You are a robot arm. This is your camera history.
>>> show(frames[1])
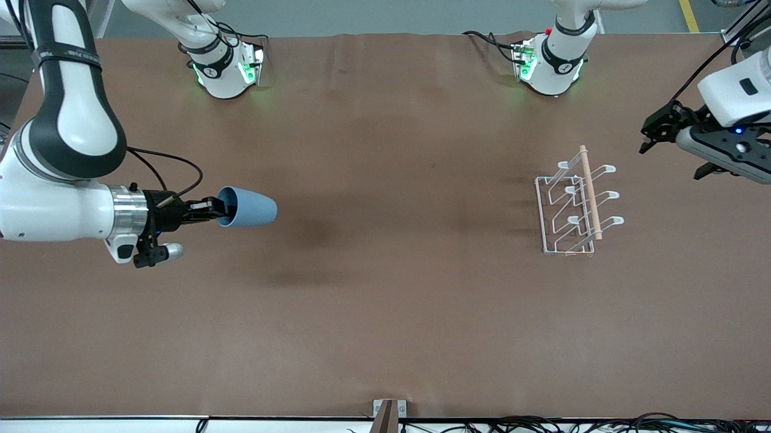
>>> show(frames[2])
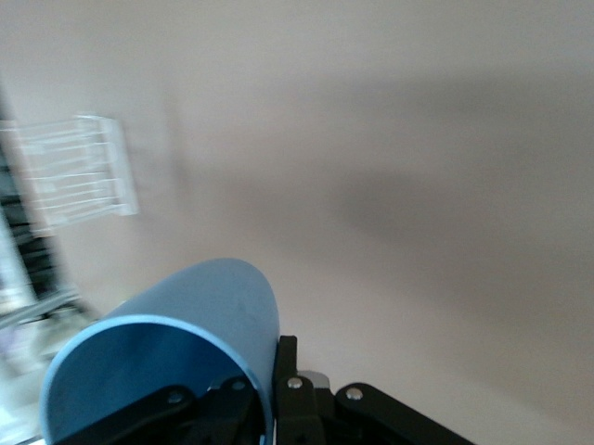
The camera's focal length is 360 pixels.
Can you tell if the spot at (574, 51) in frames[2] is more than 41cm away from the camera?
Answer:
no
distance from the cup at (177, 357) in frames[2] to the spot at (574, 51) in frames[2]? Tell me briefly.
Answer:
~36.6cm
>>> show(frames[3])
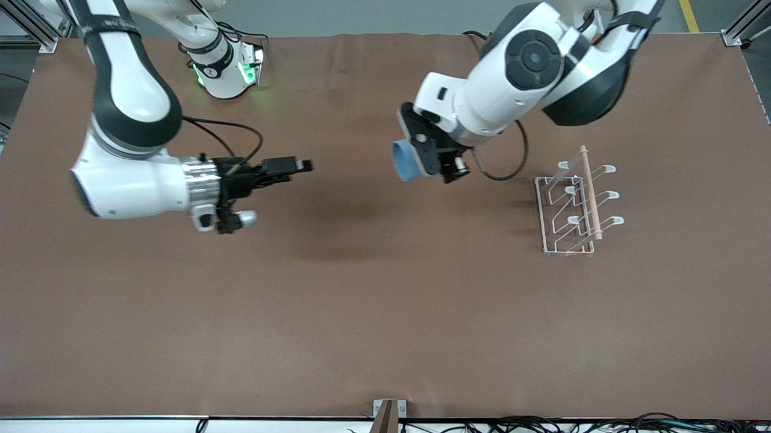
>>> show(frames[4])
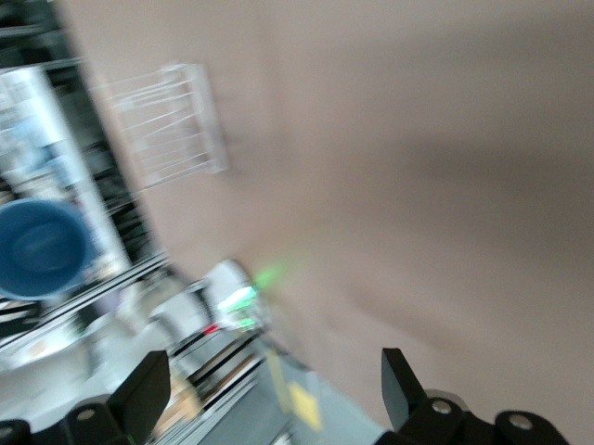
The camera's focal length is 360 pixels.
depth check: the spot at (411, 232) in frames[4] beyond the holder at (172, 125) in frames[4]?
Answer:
no
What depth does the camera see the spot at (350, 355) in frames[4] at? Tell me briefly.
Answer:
About 79.5cm from the camera.
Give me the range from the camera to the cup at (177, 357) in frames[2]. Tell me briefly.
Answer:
The depth is 18.7cm.
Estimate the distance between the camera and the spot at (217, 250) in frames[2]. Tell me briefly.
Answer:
About 70.8cm.
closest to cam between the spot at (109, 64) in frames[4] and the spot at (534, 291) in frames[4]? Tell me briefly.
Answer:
I'd say the spot at (534, 291) in frames[4].
